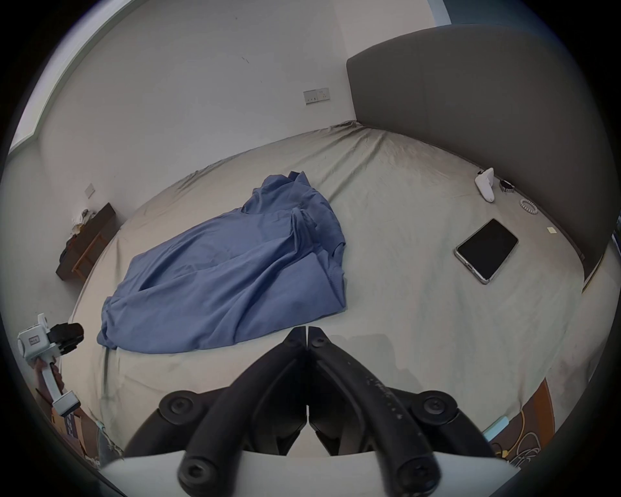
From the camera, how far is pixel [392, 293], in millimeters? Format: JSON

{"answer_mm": 212}

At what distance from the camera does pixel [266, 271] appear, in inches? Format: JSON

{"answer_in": 9.5}

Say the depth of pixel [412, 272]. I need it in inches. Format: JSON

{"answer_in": 8.8}

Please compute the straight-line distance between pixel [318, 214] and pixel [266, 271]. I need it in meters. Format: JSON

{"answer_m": 0.146}

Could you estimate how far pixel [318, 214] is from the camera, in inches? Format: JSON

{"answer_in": 12.9}

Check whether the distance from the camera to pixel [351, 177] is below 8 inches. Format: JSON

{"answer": false}

